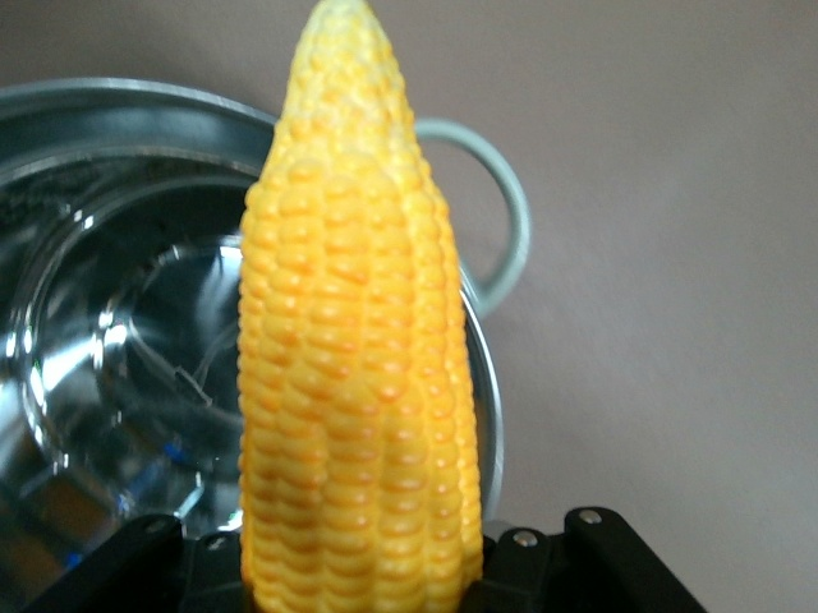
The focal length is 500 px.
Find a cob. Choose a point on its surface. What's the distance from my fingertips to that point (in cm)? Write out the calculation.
Where the fingertips would meet: pixel (379, 488), depth ~ 16.4 cm
Cob: pixel (352, 370), depth ~ 8.3 cm
Ahead = object depth - fingertip depth = 8.3 - 16.4 = -8.1 cm
Right of the fingertips ~ 0.1 cm
Down from the fingertips ~ -4.9 cm
Distance = sqrt(ahead**2 + right**2 + down**2) = sqrt((-8.1)**2 + 0.1**2 + (-4.9)**2) = 9.5 cm
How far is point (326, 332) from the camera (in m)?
0.082
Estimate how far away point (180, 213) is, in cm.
22.5
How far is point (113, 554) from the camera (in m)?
0.105
